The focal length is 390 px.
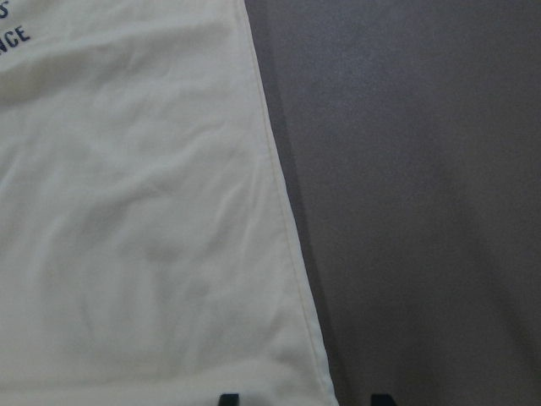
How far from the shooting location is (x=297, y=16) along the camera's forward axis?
0.21 metres

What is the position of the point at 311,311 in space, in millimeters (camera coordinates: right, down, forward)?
(17, 47, 168)

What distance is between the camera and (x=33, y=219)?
0.19 m

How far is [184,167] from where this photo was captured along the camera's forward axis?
7.54 inches

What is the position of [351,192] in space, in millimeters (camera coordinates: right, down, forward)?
(37, -4, 183)

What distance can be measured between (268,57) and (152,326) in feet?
0.48

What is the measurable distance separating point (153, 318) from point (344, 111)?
0.437 ft

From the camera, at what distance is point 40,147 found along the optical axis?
200 mm

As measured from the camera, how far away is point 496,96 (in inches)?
7.53

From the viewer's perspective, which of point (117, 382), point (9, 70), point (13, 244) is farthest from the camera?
point (9, 70)

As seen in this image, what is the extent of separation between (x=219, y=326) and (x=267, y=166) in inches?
3.01

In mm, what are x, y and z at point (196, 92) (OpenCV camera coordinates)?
(-39, -57, 204)

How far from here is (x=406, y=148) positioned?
18.7cm

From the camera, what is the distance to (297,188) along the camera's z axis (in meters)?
0.19

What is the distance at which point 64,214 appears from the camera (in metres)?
0.19

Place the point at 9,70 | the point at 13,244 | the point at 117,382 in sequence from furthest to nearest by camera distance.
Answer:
1. the point at 9,70
2. the point at 13,244
3. the point at 117,382

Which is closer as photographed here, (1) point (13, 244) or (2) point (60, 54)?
(1) point (13, 244)

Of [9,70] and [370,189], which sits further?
[9,70]

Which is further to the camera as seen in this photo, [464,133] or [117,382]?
[464,133]

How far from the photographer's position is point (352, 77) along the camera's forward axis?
0.657 ft

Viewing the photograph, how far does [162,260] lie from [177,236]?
0.041 feet

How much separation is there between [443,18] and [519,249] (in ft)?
0.41

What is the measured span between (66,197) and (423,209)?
6.70 inches
